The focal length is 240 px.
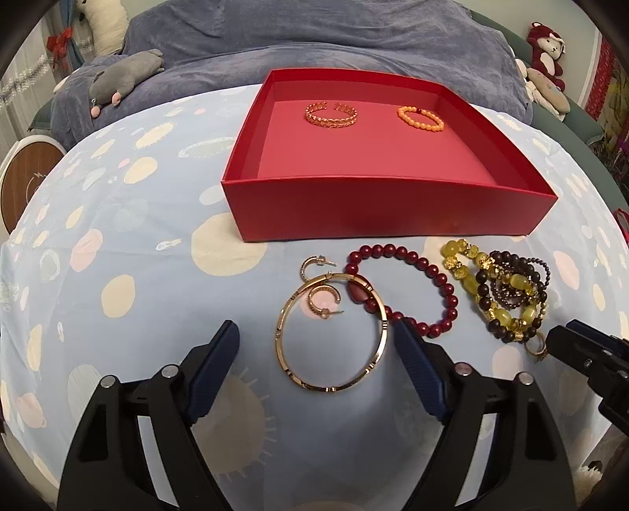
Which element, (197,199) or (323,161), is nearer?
(197,199)

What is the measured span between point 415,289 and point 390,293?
1.6 cm

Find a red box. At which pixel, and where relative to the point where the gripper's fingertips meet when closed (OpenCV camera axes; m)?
(389, 212), offset (0.043, -0.059, 0.001)

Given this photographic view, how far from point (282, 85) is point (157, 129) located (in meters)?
0.191

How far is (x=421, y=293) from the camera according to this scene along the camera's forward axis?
0.131 meters

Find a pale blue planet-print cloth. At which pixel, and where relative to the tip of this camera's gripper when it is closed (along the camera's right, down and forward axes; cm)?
[138, 256], offset (-12.9, -3.4, 1.3)

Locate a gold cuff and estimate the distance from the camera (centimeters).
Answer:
(330, 114), 25.0 centimeters

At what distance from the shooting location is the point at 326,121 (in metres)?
0.227

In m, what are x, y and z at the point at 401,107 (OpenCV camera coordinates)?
(0.117, -0.199, 0.265)

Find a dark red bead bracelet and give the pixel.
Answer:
[401,252]

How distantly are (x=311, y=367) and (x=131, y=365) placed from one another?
10.8cm

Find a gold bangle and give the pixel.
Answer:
(383,334)

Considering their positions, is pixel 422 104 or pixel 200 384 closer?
pixel 200 384

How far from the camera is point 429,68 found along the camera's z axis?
0.662 meters

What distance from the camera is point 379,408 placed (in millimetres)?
97

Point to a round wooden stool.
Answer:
(24, 185)

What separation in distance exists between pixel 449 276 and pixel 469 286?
1.5 centimetres

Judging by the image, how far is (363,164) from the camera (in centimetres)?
19.4

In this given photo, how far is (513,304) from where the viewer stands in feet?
0.392

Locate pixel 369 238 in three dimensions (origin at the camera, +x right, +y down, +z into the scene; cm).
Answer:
(3.5, -1.1, 15.1)

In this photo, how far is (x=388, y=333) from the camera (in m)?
0.119

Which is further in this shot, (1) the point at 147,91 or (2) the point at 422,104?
(1) the point at 147,91

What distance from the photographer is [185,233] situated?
6.07 inches
